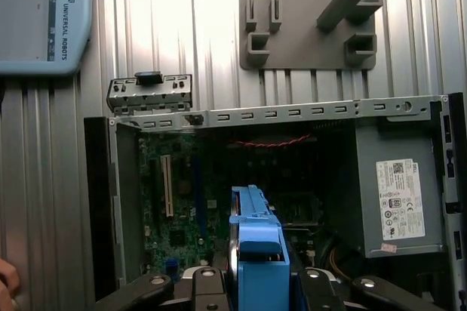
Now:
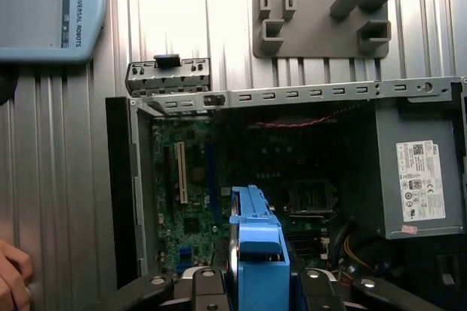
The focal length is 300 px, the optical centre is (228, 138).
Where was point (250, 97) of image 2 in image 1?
[228, 117]
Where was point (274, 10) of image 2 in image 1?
[260, 23]
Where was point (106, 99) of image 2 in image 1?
[84, 119]
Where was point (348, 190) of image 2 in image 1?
[332, 205]
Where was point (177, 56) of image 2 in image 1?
[159, 73]
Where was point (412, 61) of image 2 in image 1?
[399, 71]
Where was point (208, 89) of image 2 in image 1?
[190, 106]
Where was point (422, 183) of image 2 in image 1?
[401, 202]
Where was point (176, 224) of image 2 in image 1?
[162, 237]
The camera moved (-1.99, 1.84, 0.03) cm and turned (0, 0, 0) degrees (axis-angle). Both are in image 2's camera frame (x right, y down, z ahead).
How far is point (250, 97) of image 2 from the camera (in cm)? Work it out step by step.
In image 1: (228, 117)
Lens distortion: small
Without the rotation = (228, 117) rotated by (0, 0, 0) degrees = (228, 117)
Disparity in x = 228 - 250 = -22 px
Pixels from centre = 228 - 228 = 0 px
Depth = (focal length * move right - pixels from centre * move ahead) / disparity = (300 * (-1.99) - 0 * 0.03) / (-22) = (-597 - 0) / (-22) = -597 / (-22) = 27.1 cm
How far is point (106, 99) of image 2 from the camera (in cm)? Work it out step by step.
In image 1: (84, 119)
Lens distortion: small
Without the rotation = (84, 119) rotated by (0, 0, 0) degrees = (84, 119)
Disparity in x = 84 - 106 = -22 px
Pixels from centre = 84 - 228 = -144 px
Depth = (focal length * move right - pixels from centre * move ahead) / disparity = (300 * (-1.99) - (-144) * 0.03) / (-22) = (-597 - (-4.32)) / (-22) = -592.68 / (-22) = 26.9 cm
